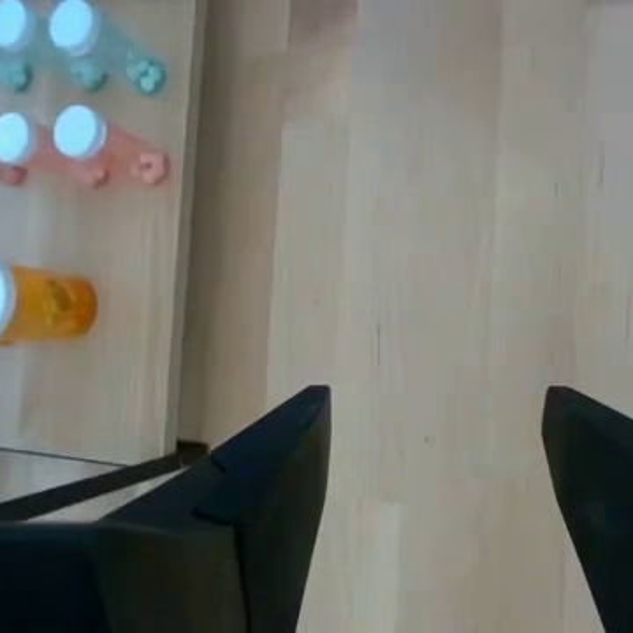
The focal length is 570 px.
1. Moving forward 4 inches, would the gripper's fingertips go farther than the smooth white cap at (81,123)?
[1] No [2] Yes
[1]
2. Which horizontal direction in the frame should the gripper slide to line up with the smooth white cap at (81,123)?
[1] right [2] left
[2]
